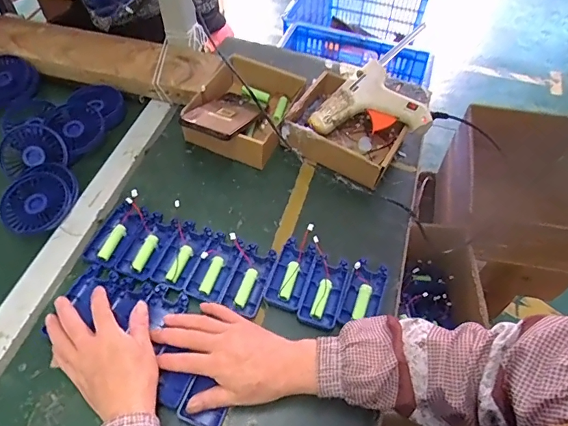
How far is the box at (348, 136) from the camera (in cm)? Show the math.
Edge pixels: (297, 100), (391, 163)
True size ≈ 17.4 cm
Apparent size = √((391 − 297)² + (163 − 100)²) = 113 px
Focal length ≈ 430 px
Depth = focal length × true size ÷ apparent size = 430 × 17.4 ÷ 113 = 66.2 cm
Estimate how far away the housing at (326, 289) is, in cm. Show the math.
Edge pixels: (342, 259), (323, 330)
True size ≈ 8.9 cm
Apparent size = √((342 − 323)² + (330 − 259)²) = 73 px
Depth = focal length × true size ÷ apparent size = 430 × 8.9 ÷ 73 = 52.4 cm
